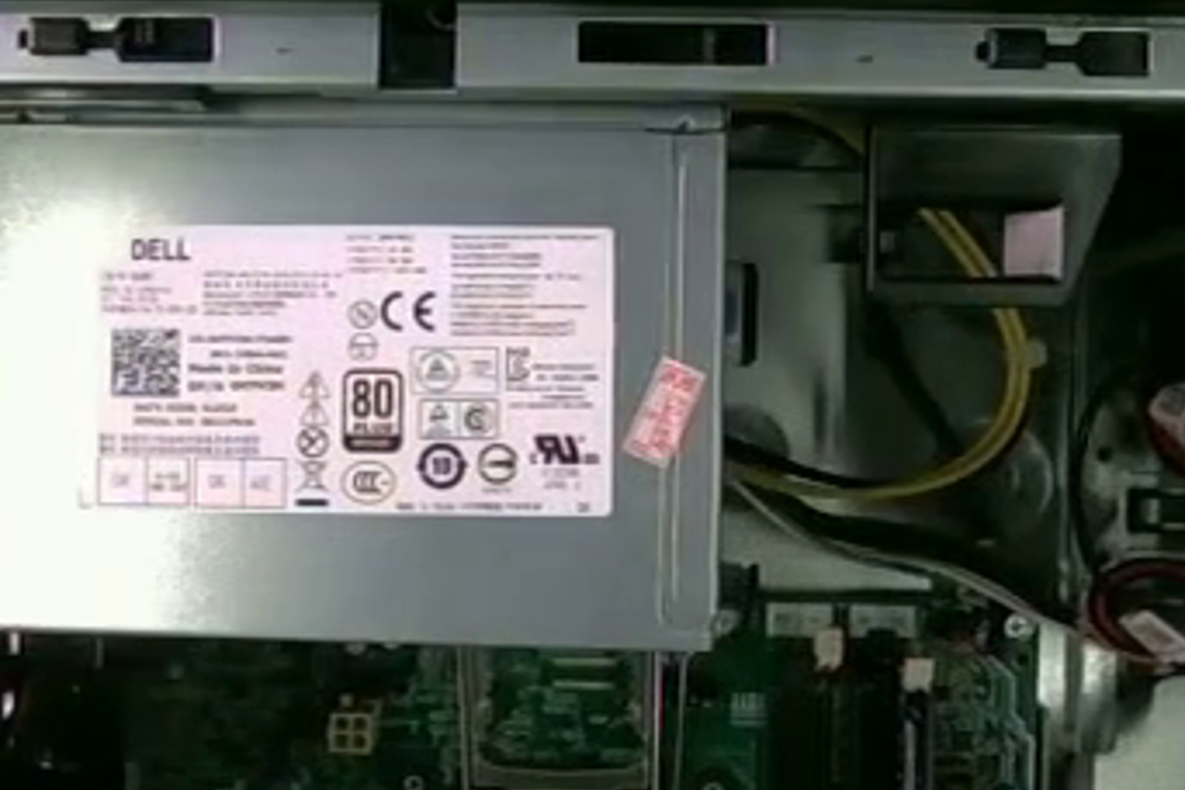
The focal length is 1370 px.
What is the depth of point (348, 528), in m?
0.203
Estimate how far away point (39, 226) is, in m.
0.204
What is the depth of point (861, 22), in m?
0.192
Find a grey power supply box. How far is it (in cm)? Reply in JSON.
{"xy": [355, 369], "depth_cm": 20.3}
